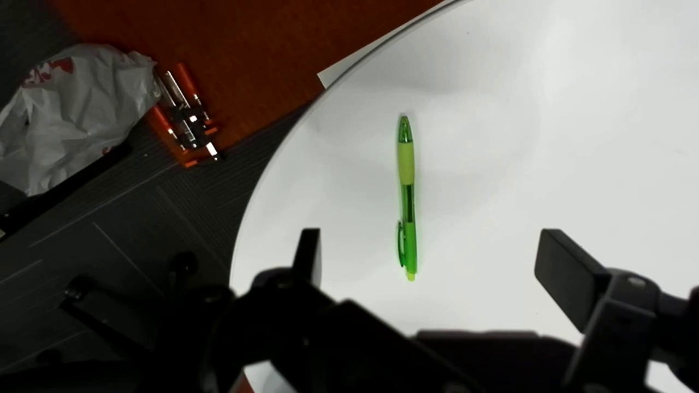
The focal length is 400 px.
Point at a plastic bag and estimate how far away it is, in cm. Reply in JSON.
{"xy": [88, 91], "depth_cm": 81.9}
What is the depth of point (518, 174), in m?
0.299
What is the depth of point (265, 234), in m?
0.321
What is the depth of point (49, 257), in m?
1.271
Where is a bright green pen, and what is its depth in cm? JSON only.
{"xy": [406, 153], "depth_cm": 28.4}
